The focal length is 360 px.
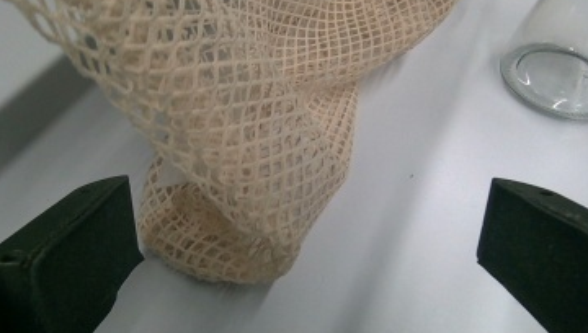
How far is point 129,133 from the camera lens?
198 millimetres

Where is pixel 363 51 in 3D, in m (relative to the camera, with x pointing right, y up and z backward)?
(0.040, 0.067, -0.208)

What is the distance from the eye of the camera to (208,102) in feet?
0.333

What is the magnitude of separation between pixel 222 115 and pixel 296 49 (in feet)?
0.399

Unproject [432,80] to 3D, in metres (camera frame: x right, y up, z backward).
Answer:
(0.082, 0.051, -0.216)

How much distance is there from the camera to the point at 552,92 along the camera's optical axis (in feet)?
0.682

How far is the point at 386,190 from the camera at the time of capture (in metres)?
0.176

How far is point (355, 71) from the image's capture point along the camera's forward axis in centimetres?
20.2

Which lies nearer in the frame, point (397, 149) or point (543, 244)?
point (543, 244)

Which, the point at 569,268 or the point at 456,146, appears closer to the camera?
the point at 569,268

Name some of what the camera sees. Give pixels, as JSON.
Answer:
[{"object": "mesh bag", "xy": [255, 139]}]

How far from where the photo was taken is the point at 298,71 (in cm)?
20.2

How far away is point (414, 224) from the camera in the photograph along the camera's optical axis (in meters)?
0.166

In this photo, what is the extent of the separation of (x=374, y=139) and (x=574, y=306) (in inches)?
5.13

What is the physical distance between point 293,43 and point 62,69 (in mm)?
148

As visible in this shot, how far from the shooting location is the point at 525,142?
0.191 metres

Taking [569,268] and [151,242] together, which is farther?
[151,242]

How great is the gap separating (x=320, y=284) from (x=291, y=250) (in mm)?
33
